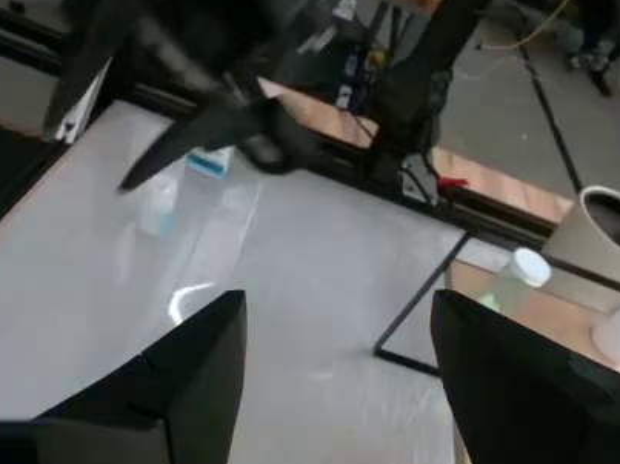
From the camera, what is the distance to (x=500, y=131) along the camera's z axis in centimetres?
288.2

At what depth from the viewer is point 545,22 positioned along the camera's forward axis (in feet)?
14.161

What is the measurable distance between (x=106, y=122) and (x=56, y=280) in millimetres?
246

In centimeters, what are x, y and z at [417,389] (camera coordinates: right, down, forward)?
(10.4, 15.3, 48.5)

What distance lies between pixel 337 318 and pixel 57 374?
25.9cm

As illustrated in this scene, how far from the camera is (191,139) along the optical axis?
0.250 m

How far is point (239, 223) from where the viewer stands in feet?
1.847

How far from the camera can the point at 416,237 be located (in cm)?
65.0

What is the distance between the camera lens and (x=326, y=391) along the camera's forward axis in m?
0.452

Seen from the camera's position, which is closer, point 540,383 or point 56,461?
point 56,461

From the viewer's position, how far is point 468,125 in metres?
2.795

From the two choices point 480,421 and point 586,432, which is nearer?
point 586,432

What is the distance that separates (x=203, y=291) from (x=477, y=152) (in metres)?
2.399

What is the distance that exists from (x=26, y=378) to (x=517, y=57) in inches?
167.11

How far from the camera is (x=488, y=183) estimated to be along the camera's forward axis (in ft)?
2.534

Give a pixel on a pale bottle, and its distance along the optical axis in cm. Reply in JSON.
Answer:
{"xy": [519, 281], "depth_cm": 32.8}

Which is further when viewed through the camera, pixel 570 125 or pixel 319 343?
pixel 570 125

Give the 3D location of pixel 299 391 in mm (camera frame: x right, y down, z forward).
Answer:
(-9, 141, 443)
